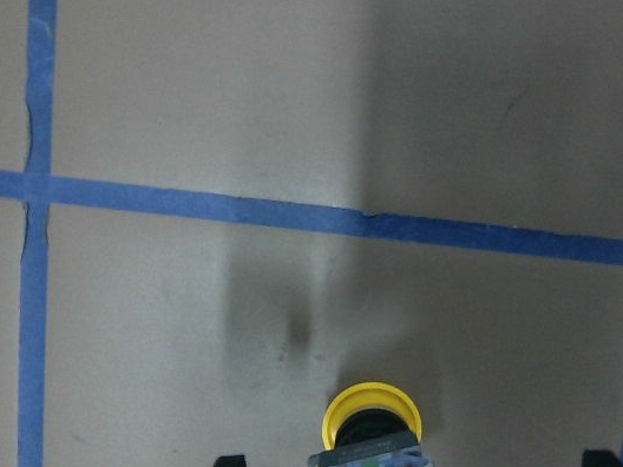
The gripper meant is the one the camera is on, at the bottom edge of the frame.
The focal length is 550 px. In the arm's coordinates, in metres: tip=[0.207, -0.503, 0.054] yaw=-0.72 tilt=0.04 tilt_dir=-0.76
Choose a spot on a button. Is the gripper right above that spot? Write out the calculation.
Button: at (371, 455)
Going straight down, the gripper lands at: (410, 463)
Error right in the image ≈ -0.011 m
Error up in the image ≈ -0.001 m
Image right, in the arm's axes = (cos(yaw), sin(yaw)) = (cos(-0.72), sin(-0.72)) = (0.752, -0.659)
Image up, in the arm's axes = (-sin(yaw), cos(yaw)) = (0.659, 0.752)
Move = error right · image right + error up · image up = -0.011 · (0.752, -0.659) + (-0.001) · (0.659, 0.752) = (-0.009, 0.006) m
New position = tip + move = (0.207, -0.503) + (-0.009, 0.006) = (0.198, -0.497) m
Length of the move = √((-0.009)² + 0.006²) = 0.011 m
Lined up (within 0.02 m)? 0.011 < 0.02, so yes
